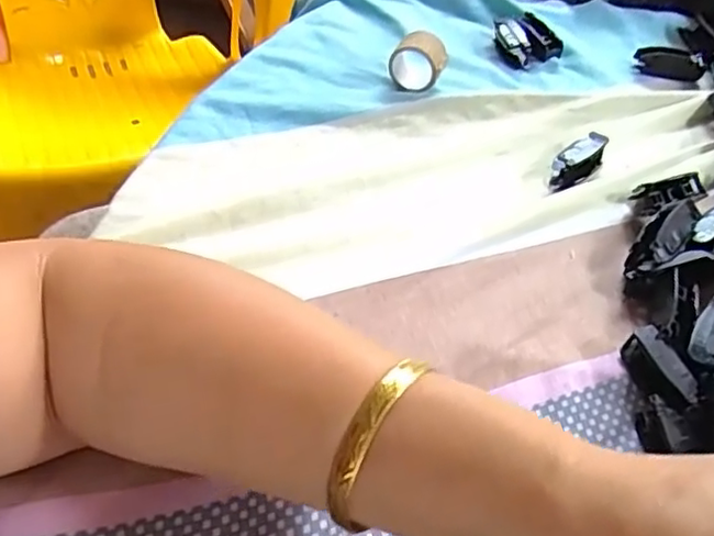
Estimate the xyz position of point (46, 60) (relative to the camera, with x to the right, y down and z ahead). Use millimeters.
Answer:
(-558, -373, 1268)

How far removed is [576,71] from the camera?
502mm

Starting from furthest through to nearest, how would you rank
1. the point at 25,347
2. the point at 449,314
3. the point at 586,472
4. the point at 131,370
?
the point at 449,314 > the point at 25,347 > the point at 131,370 > the point at 586,472

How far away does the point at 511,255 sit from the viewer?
361mm

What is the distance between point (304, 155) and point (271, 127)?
0.03 meters

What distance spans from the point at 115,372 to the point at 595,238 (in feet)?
0.86

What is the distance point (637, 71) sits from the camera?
50.8 cm

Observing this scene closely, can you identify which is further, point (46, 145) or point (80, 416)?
point (46, 145)

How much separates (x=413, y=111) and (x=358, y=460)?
0.29 metres

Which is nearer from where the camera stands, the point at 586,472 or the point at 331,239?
the point at 586,472

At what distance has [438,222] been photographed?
373 millimetres

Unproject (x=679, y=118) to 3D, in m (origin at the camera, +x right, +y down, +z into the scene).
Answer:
(0.217, -0.101, 0.464)

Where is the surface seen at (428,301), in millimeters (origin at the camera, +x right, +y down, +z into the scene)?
(34, 16, 334)

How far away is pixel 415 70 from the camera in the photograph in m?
0.46

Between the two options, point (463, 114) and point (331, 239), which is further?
point (463, 114)

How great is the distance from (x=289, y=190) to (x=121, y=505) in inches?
7.31

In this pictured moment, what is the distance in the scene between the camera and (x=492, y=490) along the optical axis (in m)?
0.18

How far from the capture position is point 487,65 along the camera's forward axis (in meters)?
0.50

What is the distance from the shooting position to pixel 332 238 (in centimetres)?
36.9

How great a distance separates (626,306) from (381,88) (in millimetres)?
218

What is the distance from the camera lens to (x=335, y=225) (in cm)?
37.6

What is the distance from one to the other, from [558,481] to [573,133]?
1.040ft

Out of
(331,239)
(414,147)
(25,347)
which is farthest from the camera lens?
(414,147)
